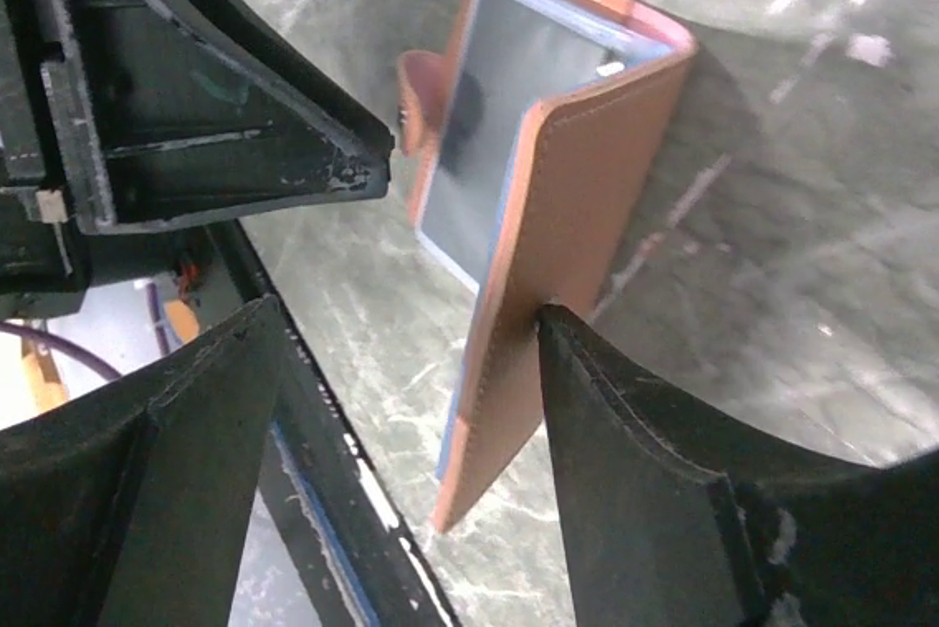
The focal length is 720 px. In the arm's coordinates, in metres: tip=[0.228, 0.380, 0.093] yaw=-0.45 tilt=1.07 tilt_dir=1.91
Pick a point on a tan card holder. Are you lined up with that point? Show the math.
Tan card holder: pixel (594, 129)
Spot straight below the gripper: (639, 261)
Offset right in the picture ~ 0.028 m (measured in the arm's xy plane; from this camera angle, the point appears left of the landing spot)
Offset up in the picture ~ 0.039 m
Picture right, in the arm's axes = (cos(yaw), sin(yaw)) = (cos(-0.45), sin(-0.45)) = (0.900, -0.435)
Picture up, in the arm's axes = (-sin(yaw), cos(yaw)) = (0.435, 0.900)
Move = offset right * picture right + offset up * picture up = 0.028 * (0.900, -0.435) + 0.039 * (0.435, 0.900) = (0.042, 0.023) m
New position = tip + move = (0.228, 0.380) + (0.042, 0.023) = (0.270, 0.403) m
Distance to move = sqrt(0.042**2 + 0.023**2) = 0.048 m
Lined up (within 0.02 m)? 0.048 >= 0.02, so no
